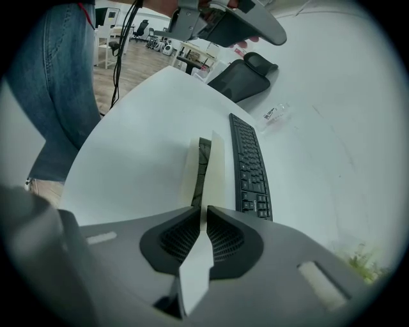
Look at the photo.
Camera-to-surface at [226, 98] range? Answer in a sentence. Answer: The z-distance from the camera to the surface at [226, 98] is 43.4 centimetres.
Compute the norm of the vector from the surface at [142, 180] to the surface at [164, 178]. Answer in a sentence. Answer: Between the surface at [142, 180] and the surface at [164, 178], the distance is 3.3 centimetres.
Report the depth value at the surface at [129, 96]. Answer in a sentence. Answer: The depth at the surface at [129, 96] is 15.6 centimetres.
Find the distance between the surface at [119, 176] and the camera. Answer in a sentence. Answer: In this image, the depth of the surface at [119, 176] is roughly 10.4 centimetres.
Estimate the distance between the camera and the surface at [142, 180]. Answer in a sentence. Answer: Along the camera's viewing axis, the surface at [142, 180] is 11.9 centimetres out.
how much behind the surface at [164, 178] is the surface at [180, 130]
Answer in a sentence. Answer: Relative to the surface at [164, 178], the surface at [180, 130] is further back by 5.6 centimetres.
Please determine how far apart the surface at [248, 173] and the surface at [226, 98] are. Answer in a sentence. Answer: The distance of the surface at [248, 173] from the surface at [226, 98] is about 40.8 centimetres.
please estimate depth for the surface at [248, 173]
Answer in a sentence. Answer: The distance from the camera to the surface at [248, 173] is 22.9 centimetres.
